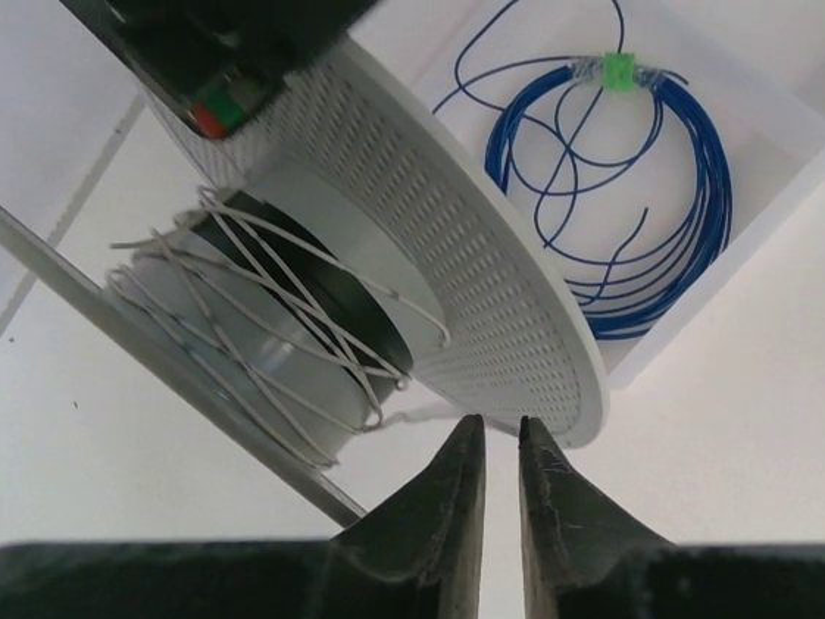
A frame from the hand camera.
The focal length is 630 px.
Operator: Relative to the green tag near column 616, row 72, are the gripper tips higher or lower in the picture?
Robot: lower
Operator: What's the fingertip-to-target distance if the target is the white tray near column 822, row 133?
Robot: 24.6 cm
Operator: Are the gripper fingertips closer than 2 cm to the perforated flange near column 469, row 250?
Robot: no
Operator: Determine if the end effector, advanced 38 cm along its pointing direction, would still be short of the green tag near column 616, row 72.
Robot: no
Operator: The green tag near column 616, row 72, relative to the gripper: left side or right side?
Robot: right
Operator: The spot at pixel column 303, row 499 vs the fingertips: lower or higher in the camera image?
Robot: lower
